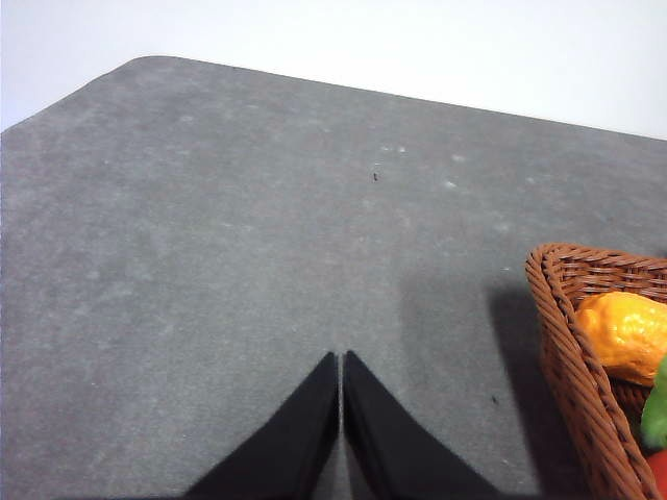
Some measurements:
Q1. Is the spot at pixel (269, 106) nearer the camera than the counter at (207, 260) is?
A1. no

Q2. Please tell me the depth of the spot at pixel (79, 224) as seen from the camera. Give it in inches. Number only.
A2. 13.6

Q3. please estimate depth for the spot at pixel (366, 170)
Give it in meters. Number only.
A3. 0.492

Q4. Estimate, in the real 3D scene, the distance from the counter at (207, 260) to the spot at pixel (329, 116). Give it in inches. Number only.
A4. 13.3

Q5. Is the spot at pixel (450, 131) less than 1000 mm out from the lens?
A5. yes

